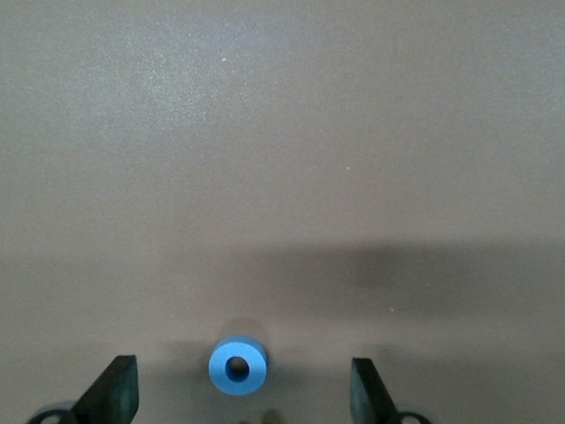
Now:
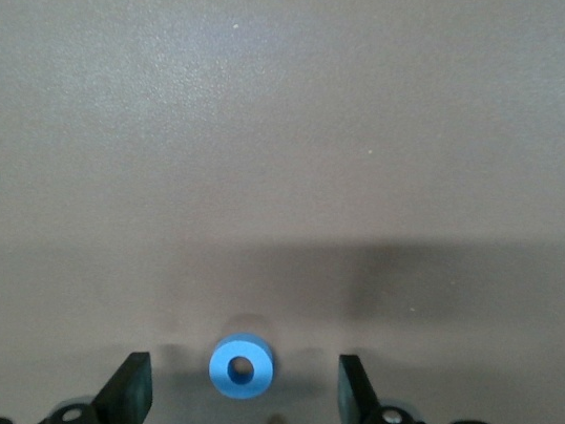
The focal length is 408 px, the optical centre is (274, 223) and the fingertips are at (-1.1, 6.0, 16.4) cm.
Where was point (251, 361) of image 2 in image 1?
[246, 360]
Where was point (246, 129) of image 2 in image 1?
[244, 133]
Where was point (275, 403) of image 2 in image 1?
[270, 399]
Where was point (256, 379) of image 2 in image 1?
[252, 377]
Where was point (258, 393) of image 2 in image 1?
[254, 389]
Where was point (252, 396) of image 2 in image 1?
[248, 392]
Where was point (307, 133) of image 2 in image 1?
[304, 138]
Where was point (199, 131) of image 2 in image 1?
[196, 138]
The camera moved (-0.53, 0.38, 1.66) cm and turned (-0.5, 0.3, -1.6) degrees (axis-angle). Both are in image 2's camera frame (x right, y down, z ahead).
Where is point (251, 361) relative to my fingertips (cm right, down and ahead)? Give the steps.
Match in image 1: (246, 360)
Lens distortion: small, but the parallax is too slight for a reliable depth
Estimated depth ≈ 15.8 cm
Right of the camera = (x − centre x) × depth ÷ focal length = (251 − 274) × 15.8 ÷ 408 = -0.9 cm
Down from the camera = (y − centre y) × depth ÷ focal length = (361 − 223) × 15.8 ÷ 408 = 5.3 cm
From the fingertips = (right, down, depth) − fingertips = (-0.9, 5.3, 15.8) − (-1.1, 6.0, 16.4) = (0.2, -0.7, -0.6) cm
Would the fingertips close on that exact spot? yes
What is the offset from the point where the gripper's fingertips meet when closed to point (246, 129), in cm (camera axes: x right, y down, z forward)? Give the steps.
Match in image 1: (244, 133)
Lens distortion: small
Corrected for the turn = (244, 133) rotated by (0.5, -0.3, 1.6) degrees = (244, 128)
Parallax in x = 244 − 246 = -2 px, too small to triangulate
Estimated depth ≈ 15.5 cm
Right of the camera = (x − centre x) × depth ÷ focal length = (246 − 274) × 15.5 ÷ 408 = -1.1 cm
Down from the camera = (y − centre y) × depth ÷ focal length = (129 − 223) × 15.5 ÷ 408 = -3.6 cm
From the fingertips = (right, down, depth) − fingertips = (-1.1, -3.6, 15.5) − (-1.1, 6.0, 16.4) = (0.0, -9.6, -0.9) cm
Would the fingertips close on that exact spot? no
